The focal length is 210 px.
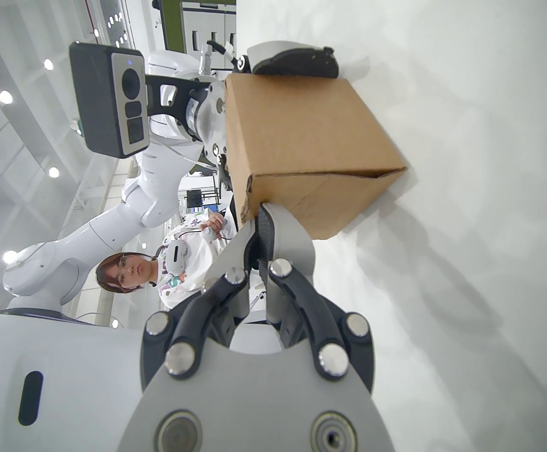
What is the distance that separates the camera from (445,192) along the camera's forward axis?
0.086 m

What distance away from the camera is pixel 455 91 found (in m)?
0.075

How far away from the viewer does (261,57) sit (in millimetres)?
115

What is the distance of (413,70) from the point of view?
0.090 metres

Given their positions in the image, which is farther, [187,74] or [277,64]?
[187,74]

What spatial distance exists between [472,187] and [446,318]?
63 millimetres

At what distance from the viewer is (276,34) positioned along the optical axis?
0.224 m

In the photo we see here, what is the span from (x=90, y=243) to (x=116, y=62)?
476mm

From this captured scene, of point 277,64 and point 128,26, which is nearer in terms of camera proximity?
point 277,64

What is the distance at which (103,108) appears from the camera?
0.116 meters

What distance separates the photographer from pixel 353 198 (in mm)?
118

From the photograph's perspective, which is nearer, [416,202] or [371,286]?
[416,202]

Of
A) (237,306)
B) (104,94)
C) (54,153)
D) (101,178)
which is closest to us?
(237,306)

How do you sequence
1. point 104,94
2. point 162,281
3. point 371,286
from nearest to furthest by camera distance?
point 104,94
point 371,286
point 162,281

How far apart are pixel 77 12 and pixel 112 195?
13.775 feet

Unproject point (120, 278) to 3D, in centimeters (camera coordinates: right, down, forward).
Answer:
(-63.6, 27.9, 81.5)

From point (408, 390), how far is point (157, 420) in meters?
0.149

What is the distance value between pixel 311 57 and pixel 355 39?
0.033m

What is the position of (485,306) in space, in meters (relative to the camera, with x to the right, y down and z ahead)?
(0.086, 0.038, 0.074)

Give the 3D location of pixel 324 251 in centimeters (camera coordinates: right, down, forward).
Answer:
(5.1, 3.9, 20.0)

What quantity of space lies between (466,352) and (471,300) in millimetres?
26

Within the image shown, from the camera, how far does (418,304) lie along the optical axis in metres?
0.106

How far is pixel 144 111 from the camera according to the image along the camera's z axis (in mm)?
142
